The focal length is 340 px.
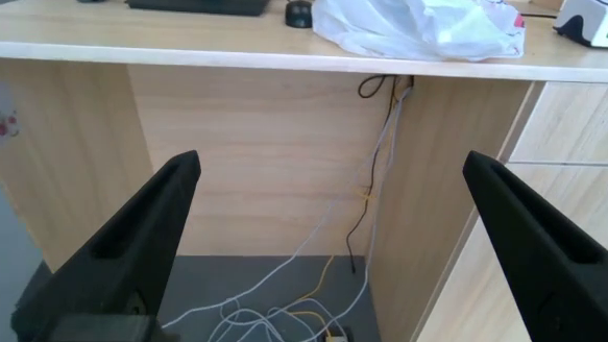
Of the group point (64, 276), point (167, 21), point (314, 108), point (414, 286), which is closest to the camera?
point (64, 276)

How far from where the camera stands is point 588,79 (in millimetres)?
446

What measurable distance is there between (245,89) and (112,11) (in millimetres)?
401

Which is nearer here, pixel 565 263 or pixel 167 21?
pixel 565 263

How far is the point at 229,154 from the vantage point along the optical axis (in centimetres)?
103.5

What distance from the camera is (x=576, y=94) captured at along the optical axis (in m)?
0.458

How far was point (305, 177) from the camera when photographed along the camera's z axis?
3.570 ft

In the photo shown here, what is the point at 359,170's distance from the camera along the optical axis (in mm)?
1072

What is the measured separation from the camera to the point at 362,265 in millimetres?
1243

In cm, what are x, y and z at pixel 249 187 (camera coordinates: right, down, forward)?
(-18.0, 5.4, 111.1)

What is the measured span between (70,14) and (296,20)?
13.79 inches

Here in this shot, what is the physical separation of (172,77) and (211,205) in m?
0.456

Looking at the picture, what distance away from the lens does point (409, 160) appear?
86.3cm

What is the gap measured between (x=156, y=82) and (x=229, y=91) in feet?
0.628

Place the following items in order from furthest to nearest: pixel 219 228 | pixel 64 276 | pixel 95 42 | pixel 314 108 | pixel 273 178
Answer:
pixel 219 228 > pixel 273 178 > pixel 314 108 > pixel 95 42 > pixel 64 276

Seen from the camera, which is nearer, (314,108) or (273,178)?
(314,108)

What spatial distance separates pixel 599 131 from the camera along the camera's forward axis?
0.502 meters

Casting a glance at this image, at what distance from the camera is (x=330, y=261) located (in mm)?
1265

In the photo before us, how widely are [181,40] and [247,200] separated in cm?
75.3

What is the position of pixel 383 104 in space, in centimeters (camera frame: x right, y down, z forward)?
(22.0, -18.4, 93.8)

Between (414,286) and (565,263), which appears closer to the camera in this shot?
(565,263)

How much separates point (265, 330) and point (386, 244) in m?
0.484

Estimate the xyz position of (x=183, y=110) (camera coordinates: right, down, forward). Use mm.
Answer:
(-339, -170, 943)
